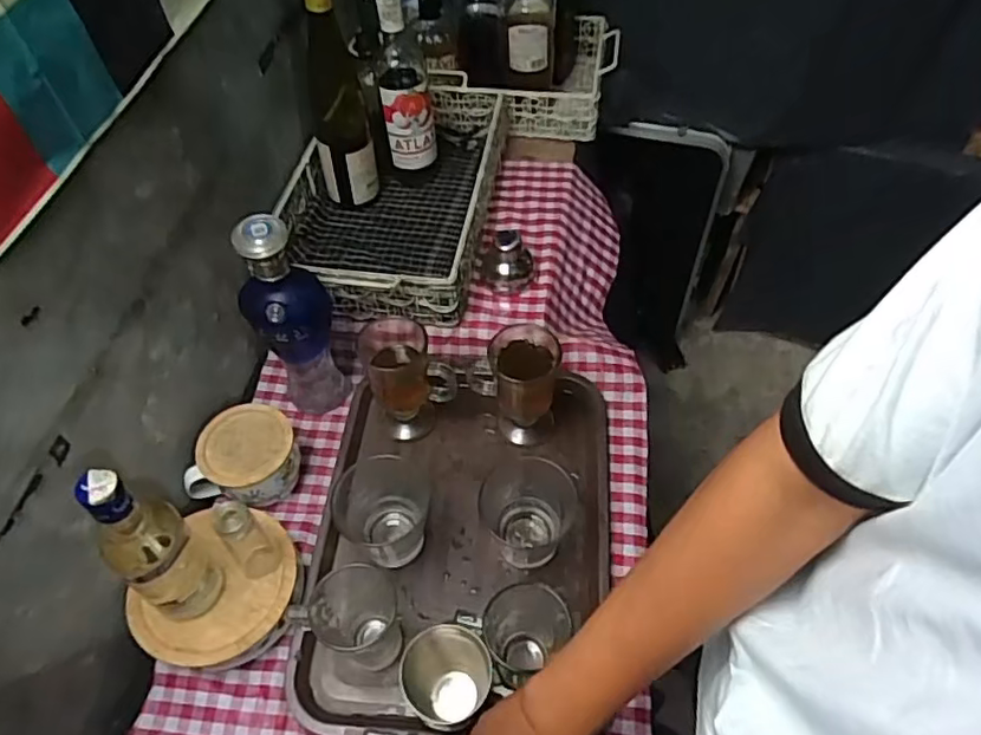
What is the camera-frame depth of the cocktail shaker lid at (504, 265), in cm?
84.2
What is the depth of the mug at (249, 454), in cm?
73.2
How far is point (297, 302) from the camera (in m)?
0.690
